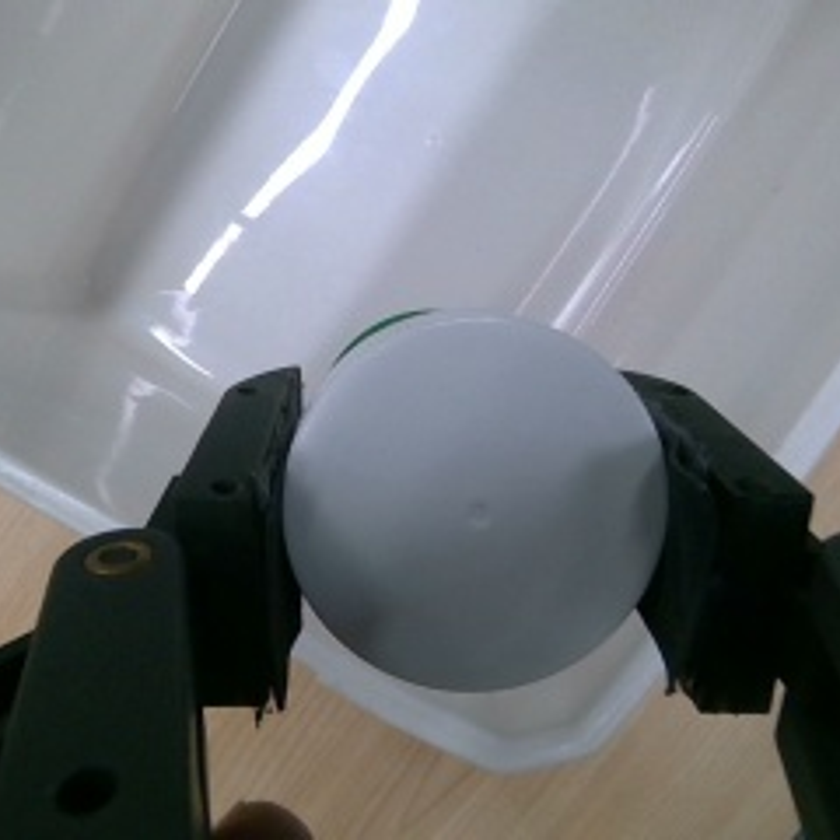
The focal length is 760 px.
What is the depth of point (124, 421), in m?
0.249
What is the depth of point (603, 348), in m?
0.256
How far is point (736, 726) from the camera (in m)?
0.279
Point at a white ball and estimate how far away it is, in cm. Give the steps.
Pixel: (477, 477)
Opposite edges: (294, 442), (653, 562)
Span in pixels = sqrt((653 - 294)^2 + (562 - 442)^2) = 379 px
Physical span ≈ 4.5 cm
Distance from the camera = focal length * physical span / span in pixels = 760 * 4.5 / 379 = 9.0 cm
